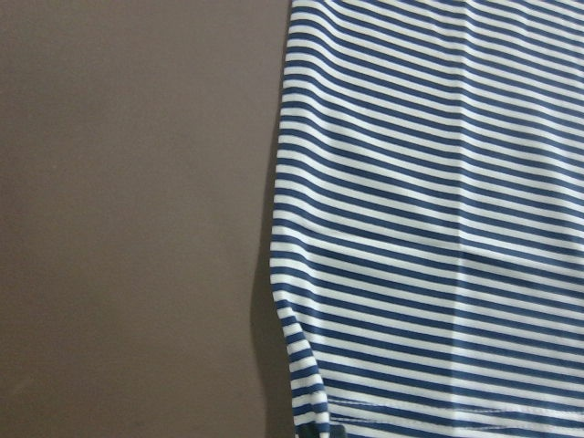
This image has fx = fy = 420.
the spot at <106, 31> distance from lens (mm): 175
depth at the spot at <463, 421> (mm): 183
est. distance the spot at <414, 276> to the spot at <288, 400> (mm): 75
